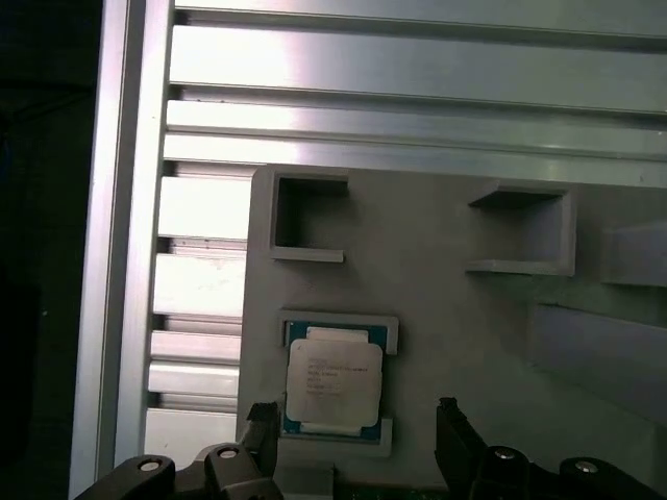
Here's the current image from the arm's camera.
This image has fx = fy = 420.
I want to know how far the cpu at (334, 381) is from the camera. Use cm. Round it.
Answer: Roughly 19 centimeters.
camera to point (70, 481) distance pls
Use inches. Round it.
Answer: Its depth is about 8 inches.
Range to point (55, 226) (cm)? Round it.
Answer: Its depth is about 106 centimeters.
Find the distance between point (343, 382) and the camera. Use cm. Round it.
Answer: About 19 centimeters.
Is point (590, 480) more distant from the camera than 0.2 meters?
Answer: no
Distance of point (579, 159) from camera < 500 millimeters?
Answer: yes
